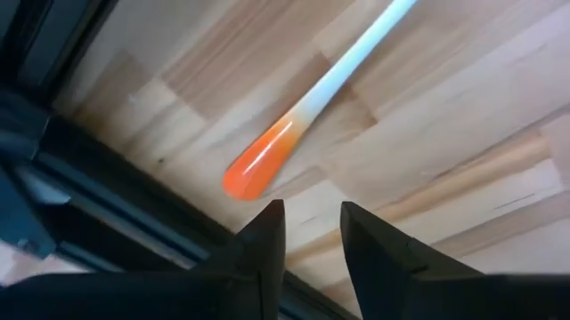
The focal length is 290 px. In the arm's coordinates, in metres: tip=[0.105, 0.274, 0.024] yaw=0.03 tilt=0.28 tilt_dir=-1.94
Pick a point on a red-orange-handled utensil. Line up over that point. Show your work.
Red-orange-handled utensil: pixel (252, 172)
Spot straight below the gripper: (316, 165)
Gap right in the picture ≈ -0.029 m
Gap up in the picture ≈ -0.003 m
Picture right, in the arm's axes = (cos(yaw), sin(yaw)) = (cos(0.03), sin(0.03)) = (1.000, 0.030)
Picture up, in the arm's axes = (-sin(yaw), cos(yaw)) = (-0.030, 1.000)
Move = gap right × picture right + gap up × picture up = -0.029 × (1.000, 0.030) + (-0.003) × (-0.030, 1.000) = (-0.029, -0.004) m
New position = tip + move = (0.105, 0.274) + (-0.029, -0.004) = (0.076, 0.270) m
Distance to move = √((-0.029)² + (-0.004)²) = 0.029 m
Lined up to begin with (within 0.02 m)? 0.029 ≥ 0.02, so no
